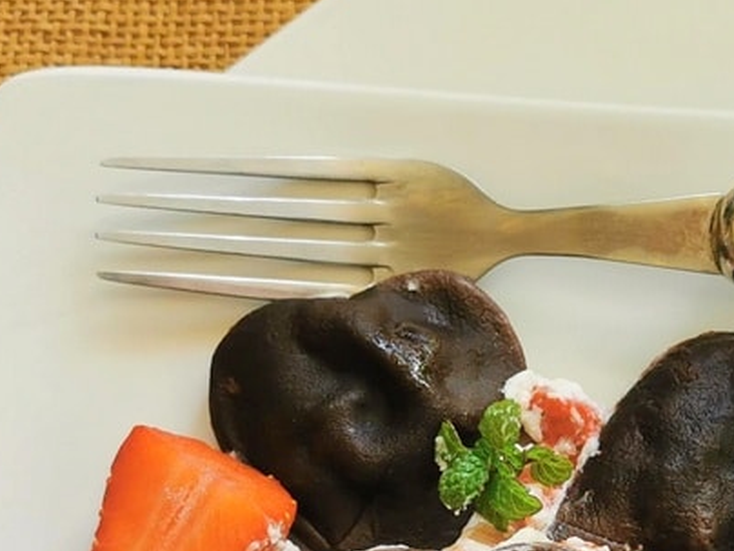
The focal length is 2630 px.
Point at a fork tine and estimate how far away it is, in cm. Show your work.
Location: (271, 166)
Edge pixels: (102, 162), (407, 168)
Size in pixels = sqrt((407 - 102)^2 + (168 - 162)^2) = 305 px
True size ≈ 4.9 cm
Depth = focal length * true size / size in pixels = 2630 * 4.9 / 305 = 42.3 cm
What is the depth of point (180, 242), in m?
0.421
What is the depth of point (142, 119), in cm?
42.4
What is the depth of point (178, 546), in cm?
39.7
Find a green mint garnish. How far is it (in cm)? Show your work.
Location: (495, 468)
Edge pixels: (436, 462), (571, 473)
Size in pixels = sqrt((571 - 436)^2 + (473 - 462)^2) = 135 px
True size ≈ 2.0 cm
Depth = focal length * true size / size in pixels = 2630 * 2.0 / 135 = 39.0 cm
